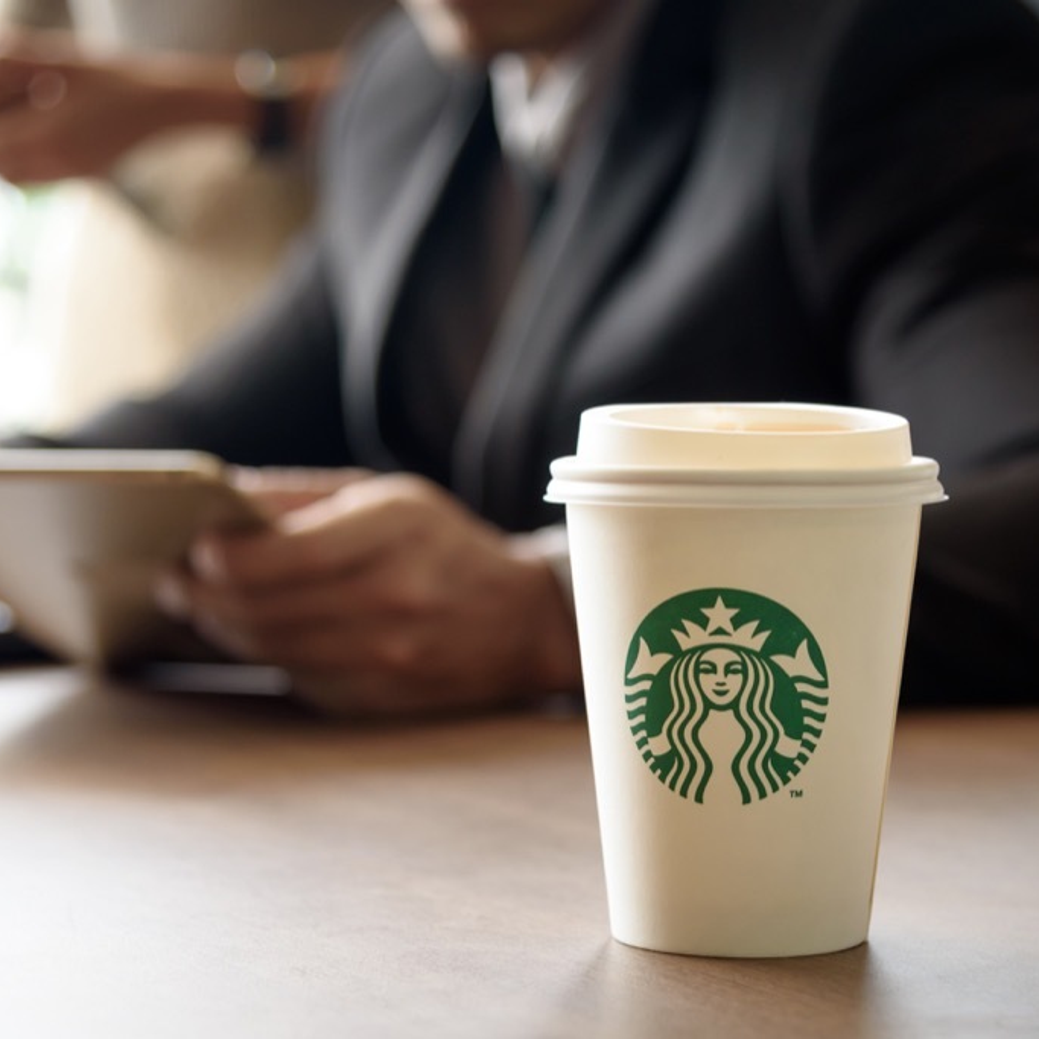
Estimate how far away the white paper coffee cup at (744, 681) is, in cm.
51.6
